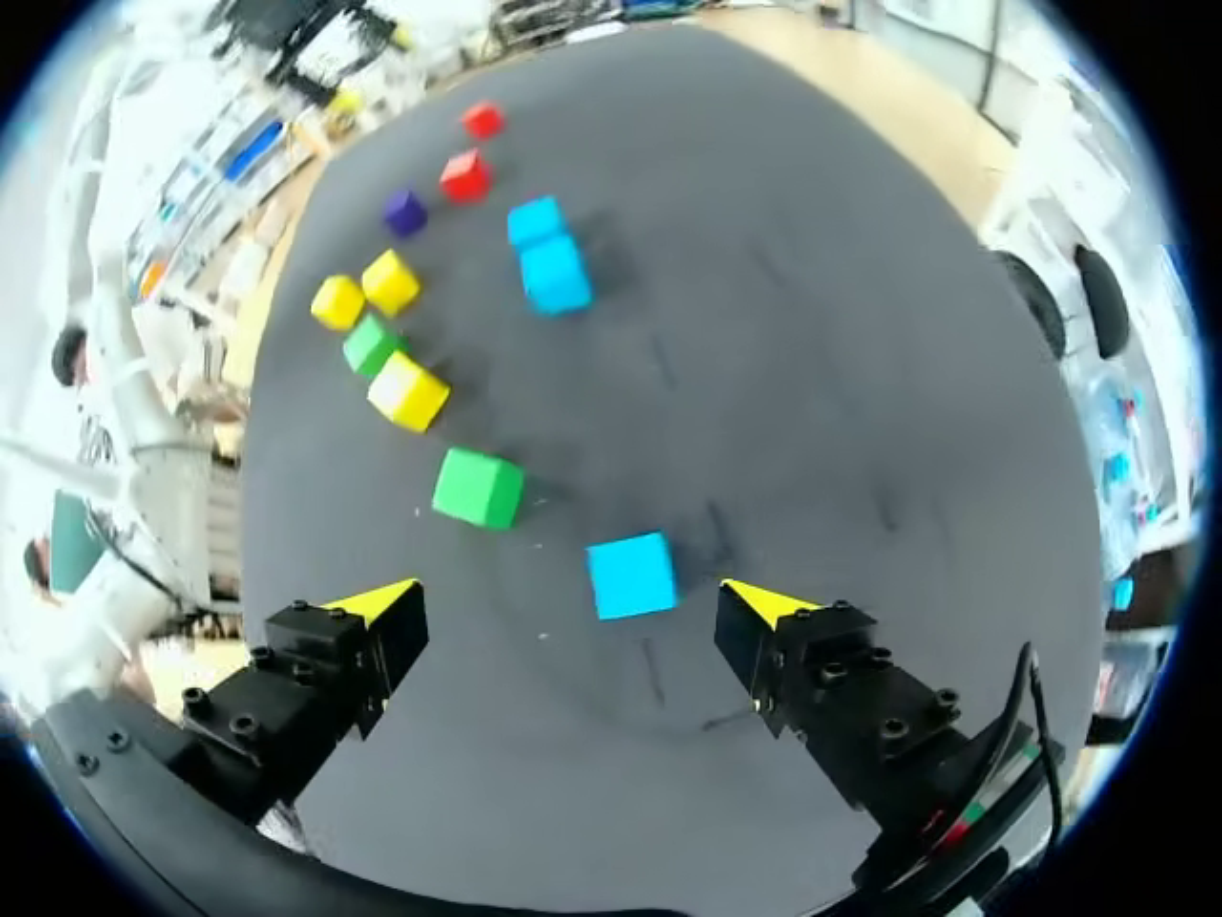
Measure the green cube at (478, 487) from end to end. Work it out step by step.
Actual size ≈ 4.0 cm
Opposite edges: (439, 475), (518, 501)
Size in the image = √((518 − 439)² + (501 − 475)²) = 83 px
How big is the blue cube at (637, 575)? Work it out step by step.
Actual size ≈ 3.0 cm
Opposite edges: (593, 584), (670, 569)
Size in the image = √((670 − 593)² + (584 − 569)²) = 78 px
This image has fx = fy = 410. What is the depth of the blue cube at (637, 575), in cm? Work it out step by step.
Depth = focal length × actual size ÷ size in the image = 410 × 3.0 ÷ 78 = 15.8 cm
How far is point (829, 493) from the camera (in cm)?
16.0
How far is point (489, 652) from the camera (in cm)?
18.1
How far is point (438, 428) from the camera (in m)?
0.226
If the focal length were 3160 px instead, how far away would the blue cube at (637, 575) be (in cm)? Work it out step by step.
Depth = focal length × actual size ÷ size in the image = 3160 × 3.0 ÷ 78 = 121.5 cm
